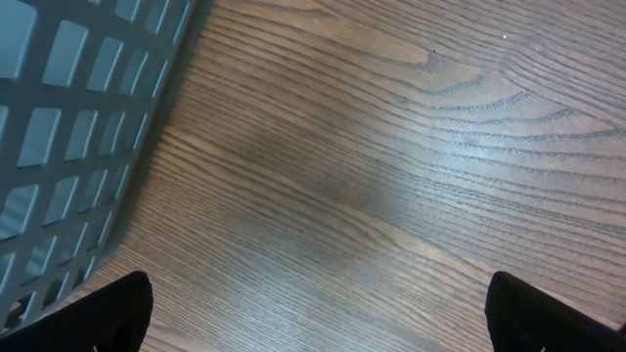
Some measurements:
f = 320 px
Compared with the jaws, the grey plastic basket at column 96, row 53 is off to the left.
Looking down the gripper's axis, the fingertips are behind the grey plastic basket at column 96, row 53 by 8.2 cm.
